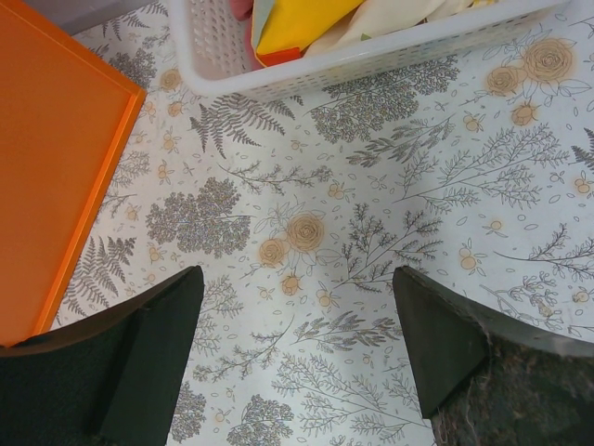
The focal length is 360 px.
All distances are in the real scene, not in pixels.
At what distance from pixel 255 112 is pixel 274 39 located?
0.109 meters

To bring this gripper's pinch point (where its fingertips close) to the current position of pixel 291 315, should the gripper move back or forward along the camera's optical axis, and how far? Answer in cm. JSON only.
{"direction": "forward", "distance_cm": 21.7}

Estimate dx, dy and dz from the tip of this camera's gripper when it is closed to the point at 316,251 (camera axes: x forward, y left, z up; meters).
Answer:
(0.219, -0.017, -0.006)

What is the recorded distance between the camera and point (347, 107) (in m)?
0.378

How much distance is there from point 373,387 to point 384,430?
0.126ft

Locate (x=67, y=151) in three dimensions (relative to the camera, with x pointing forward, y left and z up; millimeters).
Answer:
(384, 249, 80)

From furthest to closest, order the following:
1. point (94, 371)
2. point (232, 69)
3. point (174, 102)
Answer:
point (174, 102) → point (232, 69) → point (94, 371)

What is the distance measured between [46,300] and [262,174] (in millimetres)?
301

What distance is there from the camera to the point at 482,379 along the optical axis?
0.257ft

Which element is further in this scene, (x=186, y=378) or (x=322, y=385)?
(x=186, y=378)

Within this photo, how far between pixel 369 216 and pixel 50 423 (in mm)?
320

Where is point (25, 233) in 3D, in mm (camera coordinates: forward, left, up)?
(374, 287, -7)

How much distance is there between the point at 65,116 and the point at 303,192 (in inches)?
10.03

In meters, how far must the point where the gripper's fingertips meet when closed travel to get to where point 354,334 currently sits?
0.223

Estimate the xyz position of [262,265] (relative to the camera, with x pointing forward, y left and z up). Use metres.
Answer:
(0.381, 0.040, -0.040)

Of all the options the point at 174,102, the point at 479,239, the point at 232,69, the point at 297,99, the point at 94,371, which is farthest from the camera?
the point at 174,102

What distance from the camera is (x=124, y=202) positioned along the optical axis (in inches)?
17.07

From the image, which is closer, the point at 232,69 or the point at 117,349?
the point at 117,349

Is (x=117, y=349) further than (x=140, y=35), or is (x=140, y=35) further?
(x=140, y=35)

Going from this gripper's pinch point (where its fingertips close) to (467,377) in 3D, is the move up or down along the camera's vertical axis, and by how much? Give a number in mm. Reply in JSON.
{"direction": "down", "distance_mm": 17}

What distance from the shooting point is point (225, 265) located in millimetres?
391

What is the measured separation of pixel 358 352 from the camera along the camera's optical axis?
1.136 feet

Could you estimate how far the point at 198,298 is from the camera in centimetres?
14.0

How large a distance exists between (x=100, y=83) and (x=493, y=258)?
436 mm

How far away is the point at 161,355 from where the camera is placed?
0.337 feet

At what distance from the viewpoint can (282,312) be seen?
369 millimetres

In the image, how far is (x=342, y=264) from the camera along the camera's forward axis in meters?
0.360
